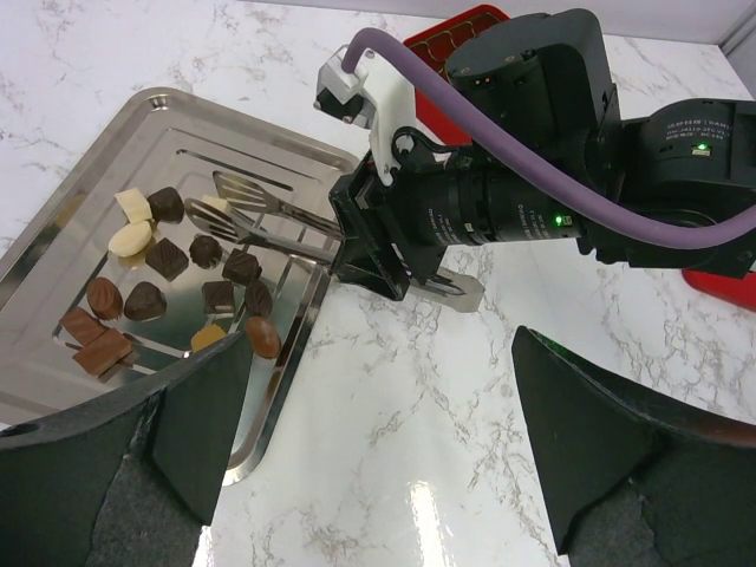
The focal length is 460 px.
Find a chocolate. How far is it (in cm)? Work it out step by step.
Location: (167, 259)
Endpoints: (154, 246), (180, 273)
Size in pixels = √((180 − 154)² + (273 − 246)²) = 37 px
Real size ≈ 3.2 cm
Depth = focal length × real size / size in pixels = 460 × 3.2 / 37 = 39.8 cm
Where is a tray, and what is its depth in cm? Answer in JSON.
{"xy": [72, 230], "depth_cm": 41.0}
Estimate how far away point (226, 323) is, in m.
0.41
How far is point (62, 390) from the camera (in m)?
0.35
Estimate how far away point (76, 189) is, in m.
0.42
